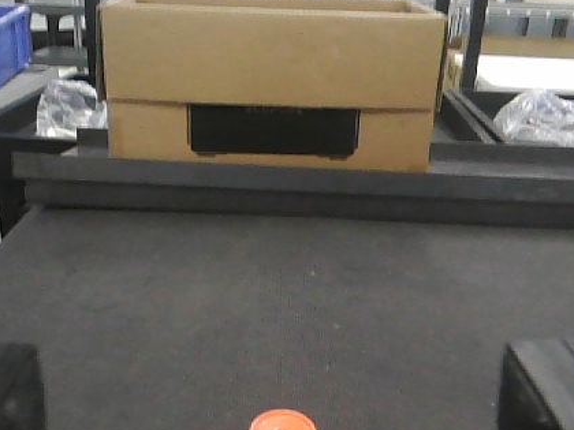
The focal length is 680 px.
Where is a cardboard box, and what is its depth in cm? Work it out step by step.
Pixel: (283, 62)
Edges: (104, 72), (437, 87)
Size in the image = √((437 - 104)² + (87 - 72)²) = 333 px
True size ≈ 45.0 cm
Depth = focal length × true size / size in the image = 680 × 45.0 / 333 = 91.9 cm
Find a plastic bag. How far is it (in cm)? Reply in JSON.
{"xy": [537, 116], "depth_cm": 168.8}
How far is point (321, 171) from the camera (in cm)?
94.4
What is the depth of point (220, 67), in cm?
91.2
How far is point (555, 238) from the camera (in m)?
0.946
